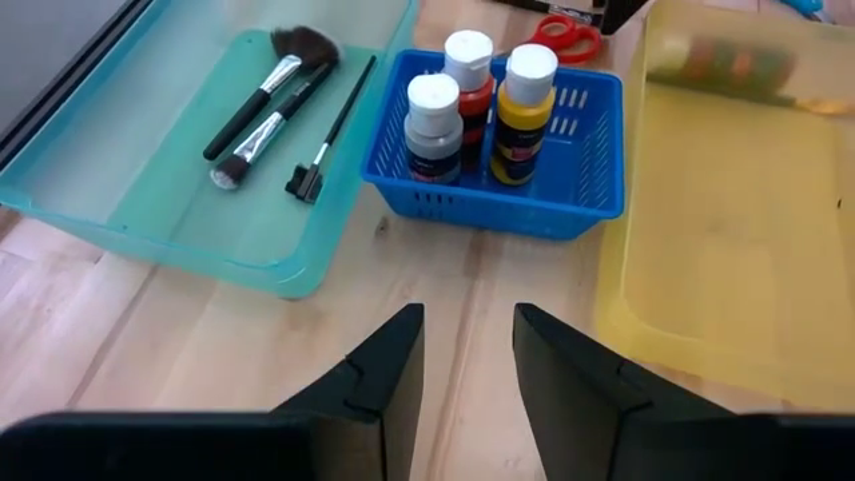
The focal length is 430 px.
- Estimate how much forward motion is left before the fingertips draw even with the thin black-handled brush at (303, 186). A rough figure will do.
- 21 cm
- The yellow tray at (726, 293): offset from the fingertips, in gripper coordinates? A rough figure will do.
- Right: 18 cm, down: 7 cm and forward: 15 cm
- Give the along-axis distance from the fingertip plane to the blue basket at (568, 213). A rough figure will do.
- 14 cm
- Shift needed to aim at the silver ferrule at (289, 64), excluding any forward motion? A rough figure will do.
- Left: 13 cm and up: 7 cm
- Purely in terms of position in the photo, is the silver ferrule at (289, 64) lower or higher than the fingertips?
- Higher
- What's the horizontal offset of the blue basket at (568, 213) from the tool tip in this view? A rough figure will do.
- Right: 7 cm
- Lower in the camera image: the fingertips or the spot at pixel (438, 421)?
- The spot at pixel (438, 421)
